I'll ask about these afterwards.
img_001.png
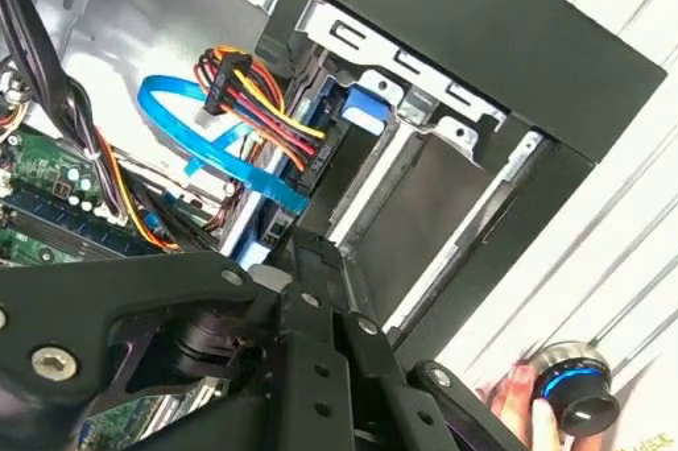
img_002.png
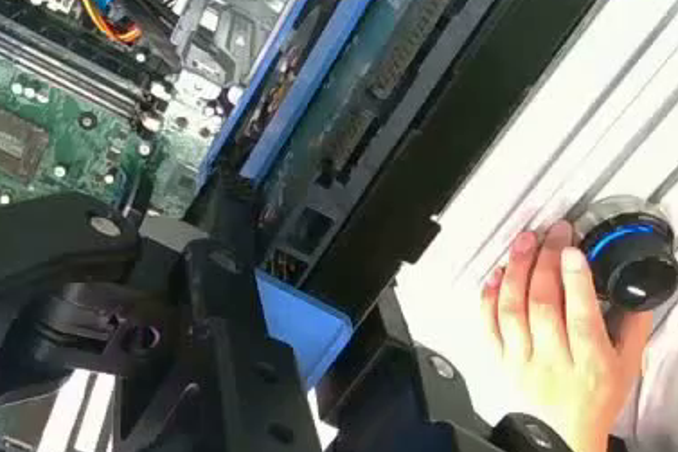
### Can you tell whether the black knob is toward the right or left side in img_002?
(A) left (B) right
B

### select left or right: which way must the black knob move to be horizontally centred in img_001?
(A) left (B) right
A

